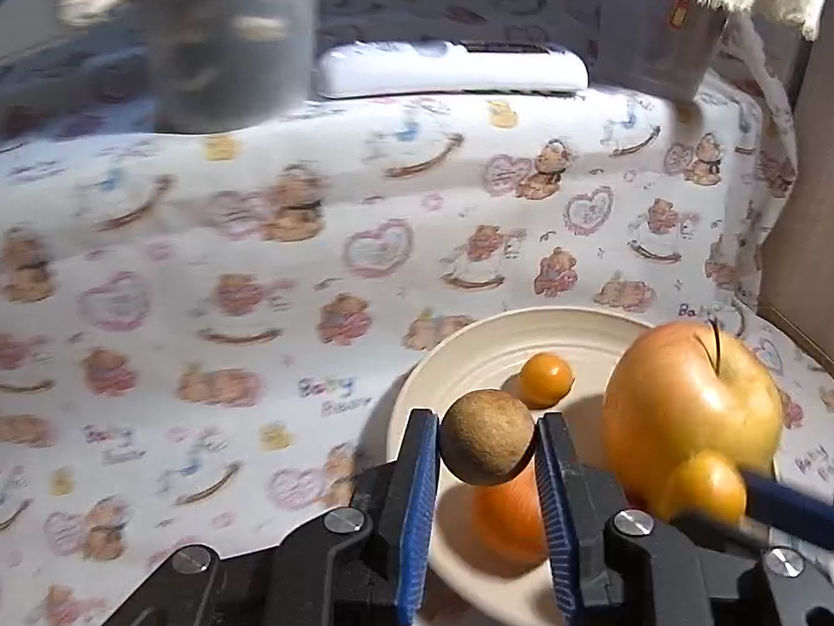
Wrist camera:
Would the brown round fruit at column 485, row 435 need a longer hook than the orange at column 545, row 375 to pull it in to the camera?
=> no
Would a depth camera at this viewpoint give the brown round fruit at column 485, row 435 a lesser depth reading than the orange at column 545, row 375?
=> yes
